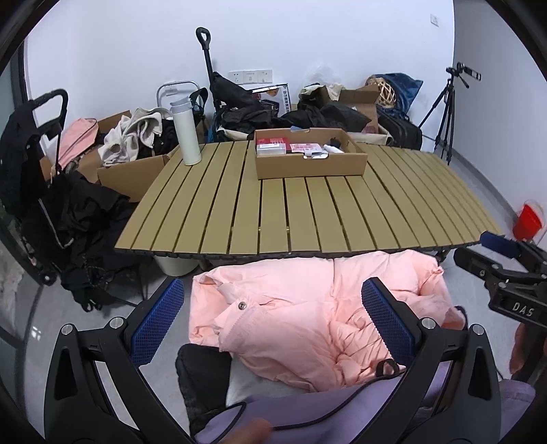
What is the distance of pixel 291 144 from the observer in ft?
2.188

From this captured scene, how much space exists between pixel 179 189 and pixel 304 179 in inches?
13.56

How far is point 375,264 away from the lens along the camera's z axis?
1.091 feet

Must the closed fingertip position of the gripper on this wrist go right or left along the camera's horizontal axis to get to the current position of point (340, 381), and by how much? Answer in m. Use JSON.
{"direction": "right", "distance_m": 0.087}

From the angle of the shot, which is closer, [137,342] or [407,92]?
[137,342]

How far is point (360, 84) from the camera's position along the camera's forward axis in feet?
3.257

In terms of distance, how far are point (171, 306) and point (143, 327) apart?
2.6 cm

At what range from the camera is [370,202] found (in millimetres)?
479

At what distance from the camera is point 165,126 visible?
75.4 cm

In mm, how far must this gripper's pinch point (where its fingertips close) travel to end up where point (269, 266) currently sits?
214

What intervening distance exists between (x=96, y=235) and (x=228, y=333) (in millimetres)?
719

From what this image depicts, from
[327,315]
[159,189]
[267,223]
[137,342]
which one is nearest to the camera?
[137,342]

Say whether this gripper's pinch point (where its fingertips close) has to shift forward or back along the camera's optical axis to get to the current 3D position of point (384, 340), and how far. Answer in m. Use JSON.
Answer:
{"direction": "back", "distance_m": 0.057}

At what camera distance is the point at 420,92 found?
96.5 centimetres

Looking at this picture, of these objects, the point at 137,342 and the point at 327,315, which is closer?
the point at 137,342

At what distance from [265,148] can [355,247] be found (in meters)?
0.348

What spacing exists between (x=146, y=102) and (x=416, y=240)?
4.932ft

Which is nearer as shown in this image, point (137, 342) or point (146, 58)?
point (137, 342)

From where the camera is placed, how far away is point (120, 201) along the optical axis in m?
0.681

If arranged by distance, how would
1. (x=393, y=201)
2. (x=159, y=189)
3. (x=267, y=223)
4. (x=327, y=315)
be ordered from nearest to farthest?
1. (x=327, y=315)
2. (x=267, y=223)
3. (x=393, y=201)
4. (x=159, y=189)

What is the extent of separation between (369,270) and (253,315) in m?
0.209

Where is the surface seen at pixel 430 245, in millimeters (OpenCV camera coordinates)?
(356, 63, 372)

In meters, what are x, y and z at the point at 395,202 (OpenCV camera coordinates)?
(0.324, -0.039, 0.483)

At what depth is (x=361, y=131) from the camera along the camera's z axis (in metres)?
0.760

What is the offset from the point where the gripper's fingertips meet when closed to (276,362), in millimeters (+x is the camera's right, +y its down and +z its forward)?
(5, 131, 69)

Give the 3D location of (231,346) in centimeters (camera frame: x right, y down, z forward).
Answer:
(-5.3, 16.9, 23.6)

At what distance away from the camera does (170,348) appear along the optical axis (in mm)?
639
